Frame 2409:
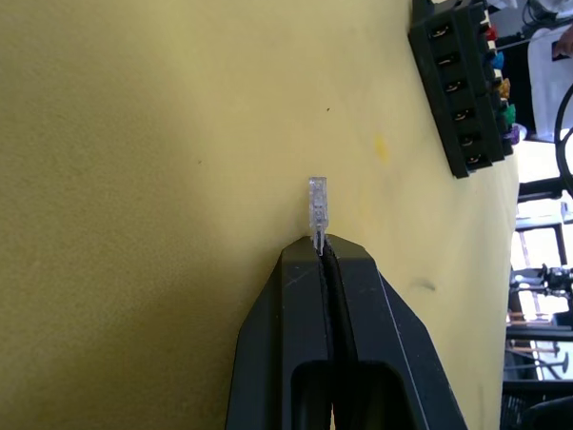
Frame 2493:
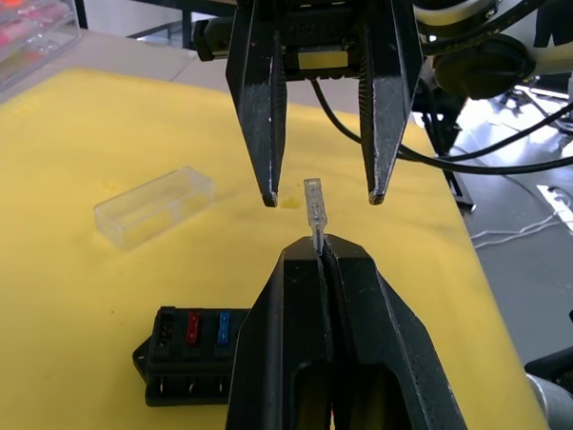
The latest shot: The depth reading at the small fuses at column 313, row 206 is 9.2cm.
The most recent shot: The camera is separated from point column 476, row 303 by 27.7cm.
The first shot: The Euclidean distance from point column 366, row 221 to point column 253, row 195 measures 5.2cm.
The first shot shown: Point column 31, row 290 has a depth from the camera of 5.0cm.
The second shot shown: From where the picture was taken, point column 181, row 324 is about 19.5cm away.
